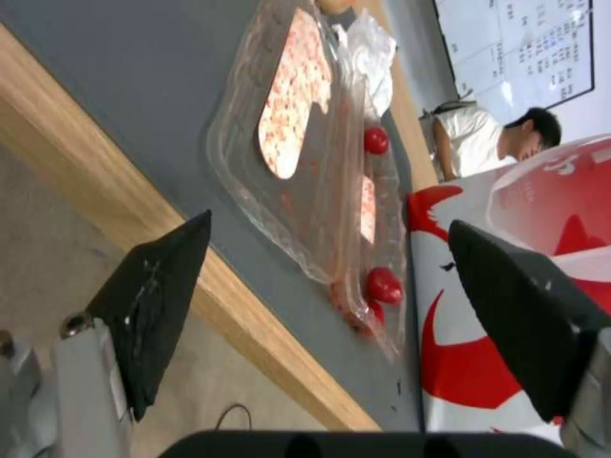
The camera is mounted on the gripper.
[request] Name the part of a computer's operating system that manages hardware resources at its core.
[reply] The kernel
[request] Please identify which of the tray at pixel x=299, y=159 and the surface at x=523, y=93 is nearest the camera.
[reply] the tray at pixel x=299, y=159
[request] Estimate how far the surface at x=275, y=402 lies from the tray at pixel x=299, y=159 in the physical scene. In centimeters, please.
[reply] 111.6cm
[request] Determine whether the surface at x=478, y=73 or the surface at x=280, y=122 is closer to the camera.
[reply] the surface at x=280, y=122
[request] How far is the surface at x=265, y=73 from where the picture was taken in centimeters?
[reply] 21.5cm
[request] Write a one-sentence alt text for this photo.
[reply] A robot gripper's black fingers reach toward a clear plastic container and small red objects on a table, with a person and a whiteboard in the background.
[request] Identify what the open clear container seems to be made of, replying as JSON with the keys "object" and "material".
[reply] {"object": "open clear container", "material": "plastic"}
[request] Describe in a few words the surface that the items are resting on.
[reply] A dark grey tabletop with wooden edging
